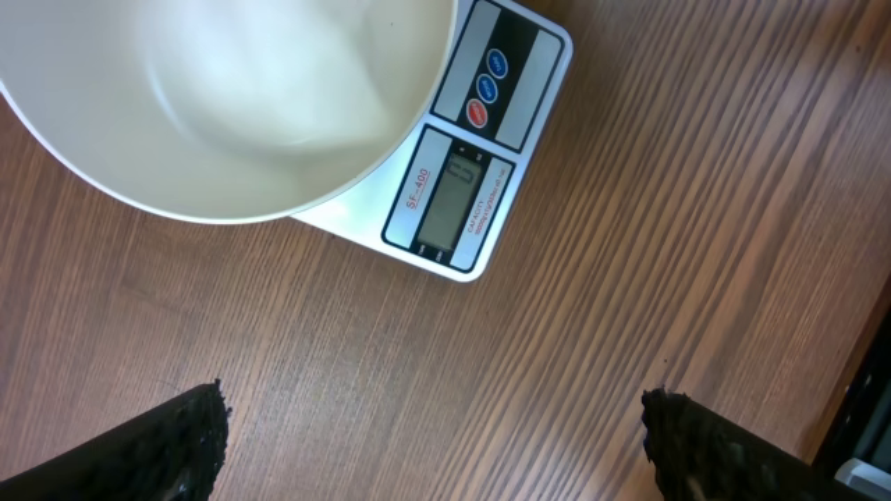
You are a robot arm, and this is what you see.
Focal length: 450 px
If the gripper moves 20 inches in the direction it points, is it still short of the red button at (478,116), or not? nope
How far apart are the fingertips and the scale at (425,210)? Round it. 17 centimetres
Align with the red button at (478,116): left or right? right
